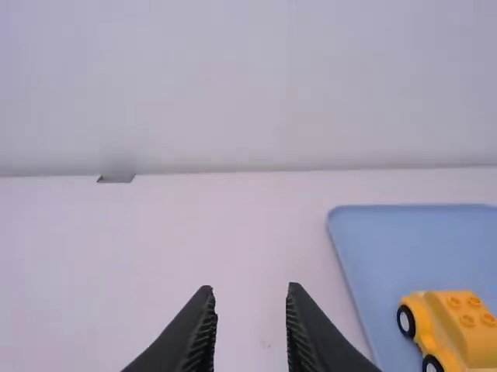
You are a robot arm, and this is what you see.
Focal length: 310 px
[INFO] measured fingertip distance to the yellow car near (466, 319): 23.6 centimetres.
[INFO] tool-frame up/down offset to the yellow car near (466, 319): 12.6 centimetres down.
